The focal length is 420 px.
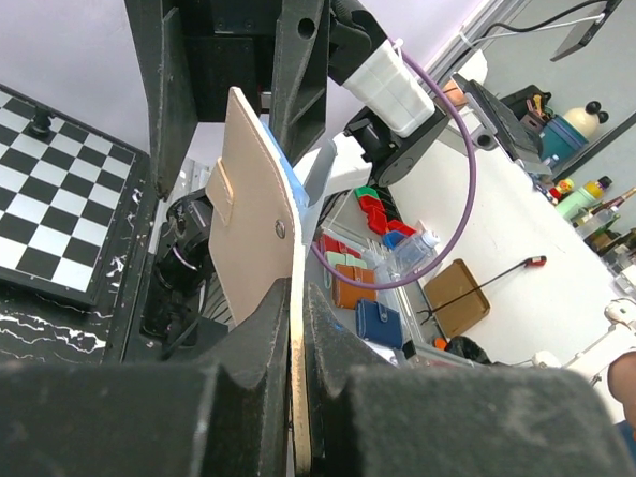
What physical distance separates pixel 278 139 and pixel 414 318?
78.9cm

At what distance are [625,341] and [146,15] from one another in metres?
1.02

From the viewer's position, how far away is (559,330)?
83.17 inches

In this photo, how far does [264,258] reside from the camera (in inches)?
6.39

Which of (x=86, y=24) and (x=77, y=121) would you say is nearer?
(x=86, y=24)

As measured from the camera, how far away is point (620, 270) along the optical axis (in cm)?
205.3

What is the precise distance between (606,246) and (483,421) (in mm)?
2602

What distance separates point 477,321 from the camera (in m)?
2.41

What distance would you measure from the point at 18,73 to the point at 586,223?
251.8 cm

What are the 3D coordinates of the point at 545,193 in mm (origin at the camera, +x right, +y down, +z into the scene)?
(1322, -262, 2477)

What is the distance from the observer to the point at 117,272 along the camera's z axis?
521mm

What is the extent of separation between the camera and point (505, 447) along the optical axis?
0.03m

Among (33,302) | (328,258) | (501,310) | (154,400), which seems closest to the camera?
(154,400)

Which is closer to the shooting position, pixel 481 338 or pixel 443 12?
pixel 443 12

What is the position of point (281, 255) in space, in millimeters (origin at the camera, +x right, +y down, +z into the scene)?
(-13, 6, 147)

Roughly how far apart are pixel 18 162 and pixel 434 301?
2.48 m

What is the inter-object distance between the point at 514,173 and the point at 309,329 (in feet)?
9.46

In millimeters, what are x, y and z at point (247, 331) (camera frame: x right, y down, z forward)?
(-16, 21, 94)

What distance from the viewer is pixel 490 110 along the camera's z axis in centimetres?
65.1

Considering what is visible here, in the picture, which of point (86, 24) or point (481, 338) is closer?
point (86, 24)

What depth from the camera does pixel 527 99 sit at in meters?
2.86

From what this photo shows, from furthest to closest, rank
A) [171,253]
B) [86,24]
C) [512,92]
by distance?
[512,92] > [86,24] > [171,253]

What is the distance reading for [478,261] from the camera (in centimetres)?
260.4
